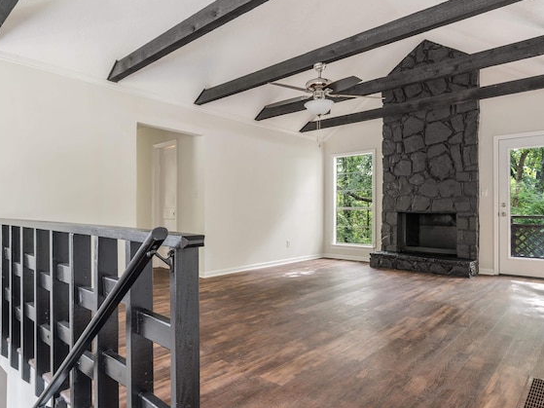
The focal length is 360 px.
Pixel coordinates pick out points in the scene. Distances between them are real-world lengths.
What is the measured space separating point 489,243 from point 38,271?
20.4ft

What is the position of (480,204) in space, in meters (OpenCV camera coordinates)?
(3.43, 0.02, 5.95)

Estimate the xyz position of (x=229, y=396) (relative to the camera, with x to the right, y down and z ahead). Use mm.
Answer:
(-245, 1103, 2059)

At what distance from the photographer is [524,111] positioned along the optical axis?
18.3ft

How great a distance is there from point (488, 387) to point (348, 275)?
3649 mm

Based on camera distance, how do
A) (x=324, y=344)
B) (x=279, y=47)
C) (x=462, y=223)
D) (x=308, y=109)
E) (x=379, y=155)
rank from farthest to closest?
(x=379, y=155) > (x=462, y=223) > (x=279, y=47) > (x=308, y=109) > (x=324, y=344)

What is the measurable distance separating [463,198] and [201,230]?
4.30 meters

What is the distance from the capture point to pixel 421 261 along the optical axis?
238 inches

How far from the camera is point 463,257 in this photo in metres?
5.92

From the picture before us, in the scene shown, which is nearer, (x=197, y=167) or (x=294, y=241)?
(x=197, y=167)

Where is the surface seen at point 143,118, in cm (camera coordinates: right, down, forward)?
(-172, -115, 481)

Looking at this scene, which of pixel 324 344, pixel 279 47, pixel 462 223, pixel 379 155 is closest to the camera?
pixel 324 344

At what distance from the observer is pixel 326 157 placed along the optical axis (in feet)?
25.9

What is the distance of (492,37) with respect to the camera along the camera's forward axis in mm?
4645

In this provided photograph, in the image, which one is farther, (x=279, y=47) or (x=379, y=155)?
(x=379, y=155)

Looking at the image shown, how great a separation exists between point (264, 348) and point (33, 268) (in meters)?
1.67

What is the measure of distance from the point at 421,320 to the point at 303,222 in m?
4.09

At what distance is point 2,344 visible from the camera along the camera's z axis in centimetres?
262

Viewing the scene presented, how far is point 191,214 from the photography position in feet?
19.2

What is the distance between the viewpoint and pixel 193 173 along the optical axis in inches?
229

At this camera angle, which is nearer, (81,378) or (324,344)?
(81,378)

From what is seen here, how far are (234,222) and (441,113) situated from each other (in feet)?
13.0

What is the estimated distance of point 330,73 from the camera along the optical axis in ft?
19.6
